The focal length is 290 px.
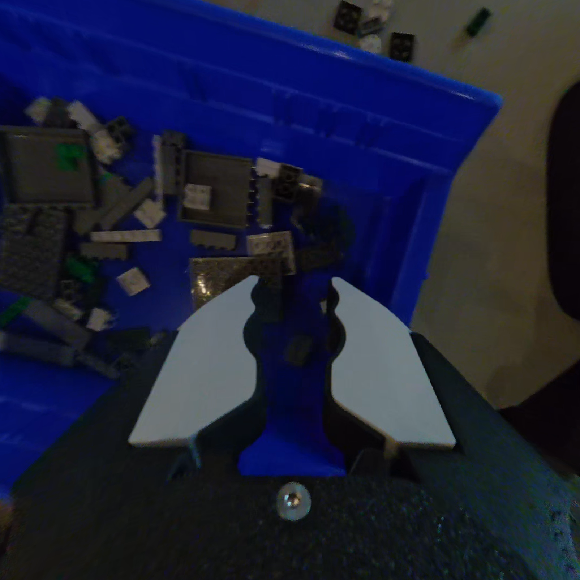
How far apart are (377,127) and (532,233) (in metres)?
0.17

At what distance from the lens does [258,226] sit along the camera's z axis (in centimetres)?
21.9

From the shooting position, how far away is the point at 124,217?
21.4 cm

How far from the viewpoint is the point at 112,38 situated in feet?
0.45

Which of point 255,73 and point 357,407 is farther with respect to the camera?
point 255,73

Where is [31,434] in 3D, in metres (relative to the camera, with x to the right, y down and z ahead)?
(-0.139, 0.079, 0.159)

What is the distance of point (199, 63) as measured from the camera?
0.458 feet

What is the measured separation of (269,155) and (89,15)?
105mm

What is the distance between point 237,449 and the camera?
0.07 metres

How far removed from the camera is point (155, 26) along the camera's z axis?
4.97 inches

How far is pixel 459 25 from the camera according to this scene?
211 mm

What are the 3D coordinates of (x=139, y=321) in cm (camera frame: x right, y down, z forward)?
(-11.3, 2.5, 22.3)

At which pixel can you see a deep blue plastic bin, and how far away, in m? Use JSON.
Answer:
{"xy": [214, 78], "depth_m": 0.146}

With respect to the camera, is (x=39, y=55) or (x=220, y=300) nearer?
(x=220, y=300)

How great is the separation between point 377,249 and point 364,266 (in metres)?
0.02

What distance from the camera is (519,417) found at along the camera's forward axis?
0.28 meters

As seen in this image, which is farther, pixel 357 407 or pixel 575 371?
pixel 575 371

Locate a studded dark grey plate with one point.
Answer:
(229, 277)

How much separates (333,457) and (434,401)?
149 mm
